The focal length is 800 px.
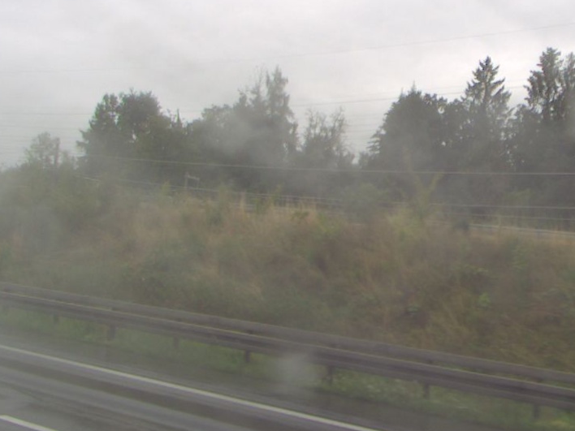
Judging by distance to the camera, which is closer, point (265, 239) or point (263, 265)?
point (263, 265)

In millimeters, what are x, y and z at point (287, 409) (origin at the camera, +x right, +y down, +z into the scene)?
(-10, 2546, 10826)

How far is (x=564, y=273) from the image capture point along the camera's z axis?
17.4m

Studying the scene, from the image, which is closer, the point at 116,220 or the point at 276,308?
the point at 276,308

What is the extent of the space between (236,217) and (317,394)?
14146 mm

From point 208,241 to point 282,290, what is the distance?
437 centimetres

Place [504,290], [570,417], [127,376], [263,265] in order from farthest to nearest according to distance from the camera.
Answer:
[263,265], [504,290], [127,376], [570,417]

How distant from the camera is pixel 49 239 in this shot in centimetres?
2945

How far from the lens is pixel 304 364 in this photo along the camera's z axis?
48.9 ft

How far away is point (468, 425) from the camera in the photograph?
38.8 ft

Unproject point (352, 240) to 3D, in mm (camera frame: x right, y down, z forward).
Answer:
(1908, 710, 23311)

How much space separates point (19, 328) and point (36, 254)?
9.80m

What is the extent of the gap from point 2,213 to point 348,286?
58.0ft

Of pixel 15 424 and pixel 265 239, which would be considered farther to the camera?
pixel 265 239

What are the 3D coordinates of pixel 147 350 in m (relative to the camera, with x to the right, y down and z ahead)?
(-2.81, 2.64, 16.51)

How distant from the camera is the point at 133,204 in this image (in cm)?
3094

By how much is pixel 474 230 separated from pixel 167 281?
27.7ft

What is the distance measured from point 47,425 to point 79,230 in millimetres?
23216

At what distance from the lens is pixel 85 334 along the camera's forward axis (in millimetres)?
17943

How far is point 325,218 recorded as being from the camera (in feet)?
77.1

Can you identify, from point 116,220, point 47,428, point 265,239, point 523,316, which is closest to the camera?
point 47,428

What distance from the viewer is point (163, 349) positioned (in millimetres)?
16285

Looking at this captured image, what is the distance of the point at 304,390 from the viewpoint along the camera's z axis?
13.9m
